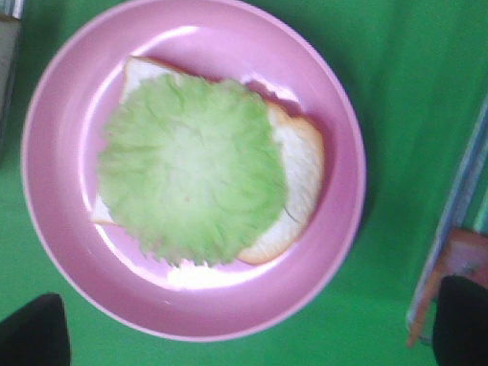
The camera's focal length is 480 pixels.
The vertical direction in the picture that takes the plate located at column 215, row 35 to the bread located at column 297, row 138 is down.
To avoid the plate located at column 215, row 35, the gripper should sidestep right.
Horizontally in the image, the bread is, relative to the plate located at column 215, row 35, to the right.
